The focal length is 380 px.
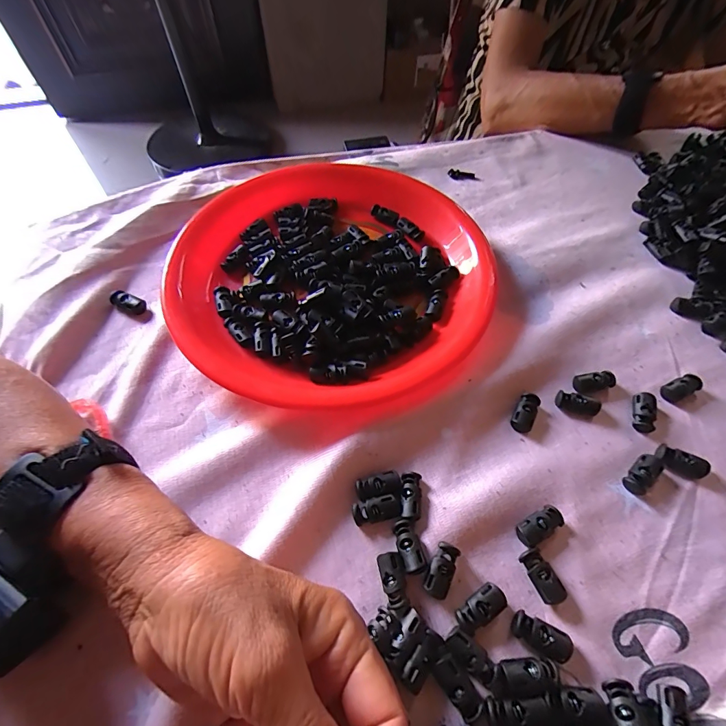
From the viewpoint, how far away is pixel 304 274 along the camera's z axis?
308mm

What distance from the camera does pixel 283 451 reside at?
0.833 feet

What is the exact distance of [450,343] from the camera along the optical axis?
27.6 cm

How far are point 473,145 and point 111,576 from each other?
489mm

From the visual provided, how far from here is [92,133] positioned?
3.943ft

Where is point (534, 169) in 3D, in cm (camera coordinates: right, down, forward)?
(18.7, -21.0, 41.8)

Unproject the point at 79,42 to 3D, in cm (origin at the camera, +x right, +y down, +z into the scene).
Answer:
(-79.6, -89.9, 107.7)

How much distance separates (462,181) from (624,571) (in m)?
0.36

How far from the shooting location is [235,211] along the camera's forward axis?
0.34m

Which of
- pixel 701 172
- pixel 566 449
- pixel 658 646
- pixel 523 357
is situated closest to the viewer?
pixel 658 646

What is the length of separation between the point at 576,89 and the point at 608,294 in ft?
0.88

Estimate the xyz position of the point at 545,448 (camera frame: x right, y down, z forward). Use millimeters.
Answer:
(122, 57, 256)

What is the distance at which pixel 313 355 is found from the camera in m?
0.27

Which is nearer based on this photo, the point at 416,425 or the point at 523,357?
the point at 416,425

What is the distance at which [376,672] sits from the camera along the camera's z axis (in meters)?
0.16

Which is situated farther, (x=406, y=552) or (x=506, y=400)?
(x=506, y=400)

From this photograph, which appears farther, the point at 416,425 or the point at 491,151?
the point at 491,151

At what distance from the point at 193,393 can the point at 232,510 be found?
0.294 feet

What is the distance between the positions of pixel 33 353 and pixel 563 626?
1.256 ft

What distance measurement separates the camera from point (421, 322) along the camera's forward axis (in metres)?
0.30

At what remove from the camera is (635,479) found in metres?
0.24

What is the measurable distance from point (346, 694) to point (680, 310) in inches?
14.15

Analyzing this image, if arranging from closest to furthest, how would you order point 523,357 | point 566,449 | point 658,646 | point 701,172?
1. point 658,646
2. point 566,449
3. point 523,357
4. point 701,172
